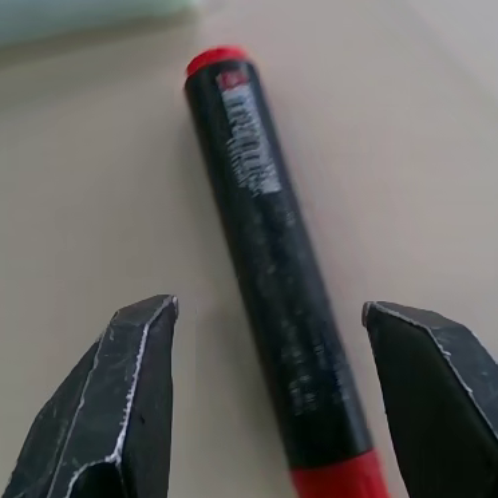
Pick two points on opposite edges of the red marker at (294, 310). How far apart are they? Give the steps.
True span ≈ 1.9 cm
Edges: (249, 324), (328, 300)
Apparent span = √((328 - 249)² + (324 - 300)²) = 83 px
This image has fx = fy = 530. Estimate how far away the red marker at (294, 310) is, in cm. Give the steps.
Depth = focal length · true span / apparent span = 530 · 1.9 / 83 = 12.1 cm
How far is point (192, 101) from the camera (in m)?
0.132
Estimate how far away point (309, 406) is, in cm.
11.1
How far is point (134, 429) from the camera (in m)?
0.066
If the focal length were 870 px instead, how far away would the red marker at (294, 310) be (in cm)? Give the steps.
Depth = focal length · true span / apparent span = 870 · 1.9 / 83 = 19.9 cm
